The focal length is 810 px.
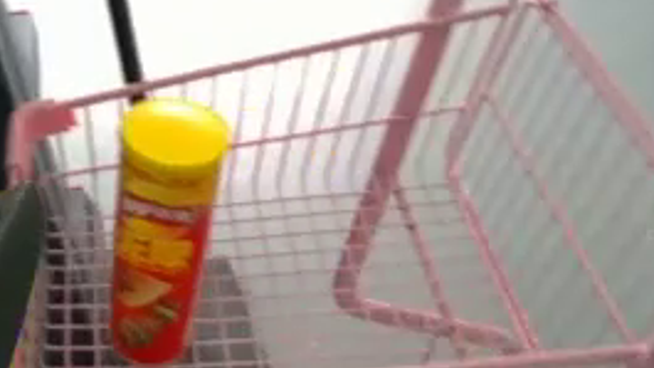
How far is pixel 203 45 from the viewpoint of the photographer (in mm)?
2161

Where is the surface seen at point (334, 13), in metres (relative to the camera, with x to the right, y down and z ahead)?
(0.015, -0.469, 2.287)

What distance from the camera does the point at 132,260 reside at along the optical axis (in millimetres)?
543

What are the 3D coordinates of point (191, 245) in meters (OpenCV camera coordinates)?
(-0.092, 0.042, 0.536)

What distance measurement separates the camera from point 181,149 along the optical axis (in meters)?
0.494

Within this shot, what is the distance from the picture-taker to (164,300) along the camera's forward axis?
56.6cm

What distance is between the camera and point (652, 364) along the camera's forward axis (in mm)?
459

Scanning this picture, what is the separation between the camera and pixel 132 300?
0.565 m

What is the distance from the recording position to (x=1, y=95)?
66.4 cm

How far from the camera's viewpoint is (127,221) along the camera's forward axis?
0.524 meters

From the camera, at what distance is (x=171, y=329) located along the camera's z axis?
0.590m
